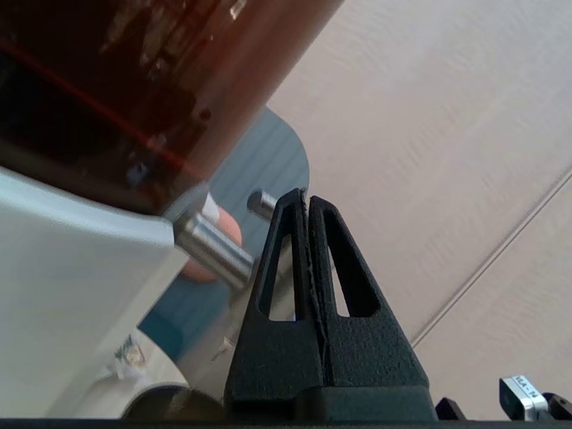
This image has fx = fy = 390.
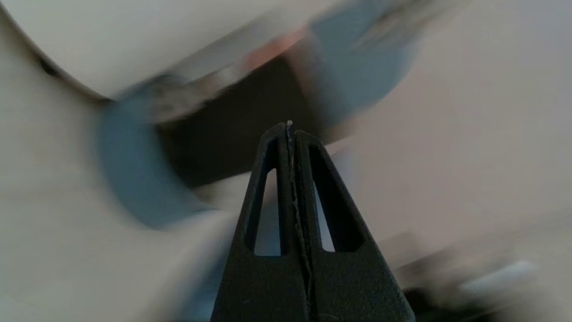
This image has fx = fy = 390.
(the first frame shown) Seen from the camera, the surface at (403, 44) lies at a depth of 873 mm.
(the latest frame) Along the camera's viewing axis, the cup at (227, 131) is 270 mm out.
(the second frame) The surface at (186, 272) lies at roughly 313 mm from the camera.
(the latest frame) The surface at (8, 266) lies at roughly 189 mm from the camera.
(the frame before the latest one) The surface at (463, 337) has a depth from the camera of 960 mm.
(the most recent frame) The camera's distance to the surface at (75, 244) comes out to 231 mm.
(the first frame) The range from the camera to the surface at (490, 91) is 890 mm.
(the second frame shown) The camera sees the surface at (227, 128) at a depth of 269 mm.
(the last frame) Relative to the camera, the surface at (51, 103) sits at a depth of 259 mm.
